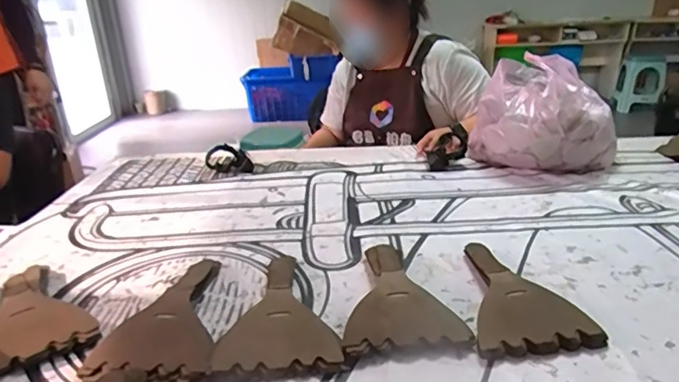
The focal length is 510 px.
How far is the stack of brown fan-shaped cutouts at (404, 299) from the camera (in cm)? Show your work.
Endpoints: (342, 337), (474, 337)
Actual span ~ 18.5 cm
Apparent span = 474 - 342 = 132 px
Depth = focal length * actual span / apparent span = 510 * 18.5 / 132 = 71.5 cm
